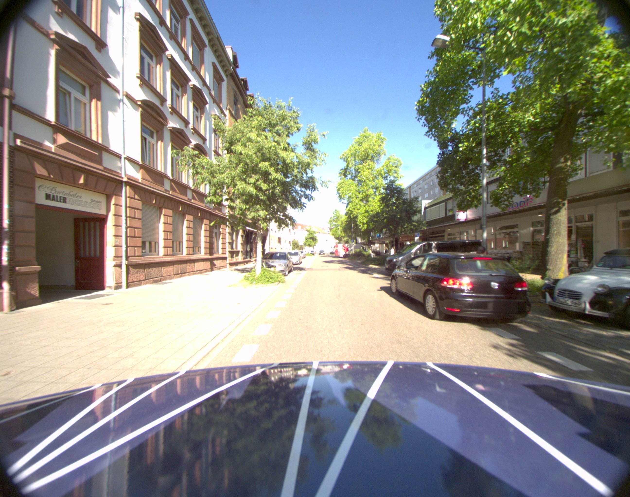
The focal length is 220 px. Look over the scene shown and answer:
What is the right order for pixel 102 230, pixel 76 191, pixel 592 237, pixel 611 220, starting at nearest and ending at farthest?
1. pixel 76 191
2. pixel 102 230
3. pixel 611 220
4. pixel 592 237

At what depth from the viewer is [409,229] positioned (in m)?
20.1

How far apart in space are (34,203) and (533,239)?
23240 mm

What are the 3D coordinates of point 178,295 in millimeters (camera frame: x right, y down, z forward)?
(-4898, 1583, 7834)

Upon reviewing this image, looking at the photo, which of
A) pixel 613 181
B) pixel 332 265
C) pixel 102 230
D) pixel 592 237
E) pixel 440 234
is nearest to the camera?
pixel 102 230

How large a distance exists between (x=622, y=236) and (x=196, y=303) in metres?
18.5

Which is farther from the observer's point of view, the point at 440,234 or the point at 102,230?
the point at 440,234

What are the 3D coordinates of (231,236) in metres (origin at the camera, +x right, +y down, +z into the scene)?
(-7.31, -1.29, 19.20)

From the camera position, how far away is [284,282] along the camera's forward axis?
34.5 feet

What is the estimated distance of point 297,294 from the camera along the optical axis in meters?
8.24

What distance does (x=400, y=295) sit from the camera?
6789mm

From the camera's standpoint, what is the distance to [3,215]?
517cm

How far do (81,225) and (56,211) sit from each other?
5.29 feet

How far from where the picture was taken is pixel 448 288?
4254mm

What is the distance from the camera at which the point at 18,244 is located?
5.47 m

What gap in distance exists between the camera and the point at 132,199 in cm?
867

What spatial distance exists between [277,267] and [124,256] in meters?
5.90

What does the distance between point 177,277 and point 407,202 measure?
19.5 metres

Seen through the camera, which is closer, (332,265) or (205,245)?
(205,245)

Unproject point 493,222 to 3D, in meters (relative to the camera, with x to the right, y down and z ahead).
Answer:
(13.84, -2.22, 17.26)

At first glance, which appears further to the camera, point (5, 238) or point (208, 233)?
point (208, 233)

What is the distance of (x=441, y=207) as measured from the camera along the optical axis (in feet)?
83.1

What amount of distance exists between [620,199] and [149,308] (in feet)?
58.4
